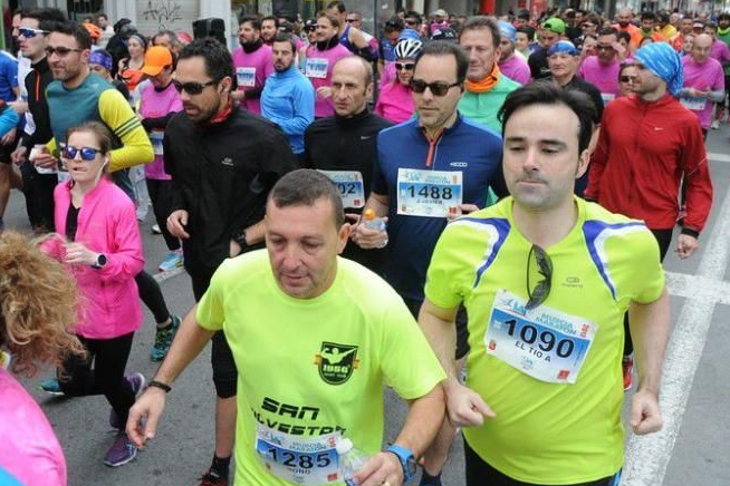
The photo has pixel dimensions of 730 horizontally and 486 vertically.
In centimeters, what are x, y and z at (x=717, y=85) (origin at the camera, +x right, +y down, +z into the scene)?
(506, -229, 1121)

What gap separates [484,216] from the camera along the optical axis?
2432 millimetres

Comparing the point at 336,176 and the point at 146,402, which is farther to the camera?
the point at 336,176

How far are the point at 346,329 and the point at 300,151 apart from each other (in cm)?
439

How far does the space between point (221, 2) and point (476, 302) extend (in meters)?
20.1

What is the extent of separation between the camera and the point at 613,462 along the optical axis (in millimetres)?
2417

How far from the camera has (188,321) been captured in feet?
8.09

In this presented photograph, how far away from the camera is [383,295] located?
7.30 ft

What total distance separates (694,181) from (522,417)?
2.98 metres

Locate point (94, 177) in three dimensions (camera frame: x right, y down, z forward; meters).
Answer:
(-1.36, -0.33, 3.68)

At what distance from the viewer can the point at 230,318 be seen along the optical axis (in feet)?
7.51

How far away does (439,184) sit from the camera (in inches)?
144

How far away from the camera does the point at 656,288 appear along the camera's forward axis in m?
2.42

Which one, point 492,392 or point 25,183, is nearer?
point 492,392

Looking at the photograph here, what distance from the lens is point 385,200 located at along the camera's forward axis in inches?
154

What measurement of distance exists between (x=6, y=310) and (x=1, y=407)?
24 cm

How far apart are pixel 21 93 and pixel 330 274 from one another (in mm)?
6011

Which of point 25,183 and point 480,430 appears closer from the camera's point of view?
point 480,430

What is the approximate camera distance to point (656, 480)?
3.90m

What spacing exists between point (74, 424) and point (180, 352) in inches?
83.9

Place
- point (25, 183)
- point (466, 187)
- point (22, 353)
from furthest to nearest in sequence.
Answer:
point (25, 183) > point (466, 187) > point (22, 353)

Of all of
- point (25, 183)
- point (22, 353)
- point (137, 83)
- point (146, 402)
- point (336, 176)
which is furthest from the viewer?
point (137, 83)

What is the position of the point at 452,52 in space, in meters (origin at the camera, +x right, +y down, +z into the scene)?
(0.42, -0.93, 3.68)
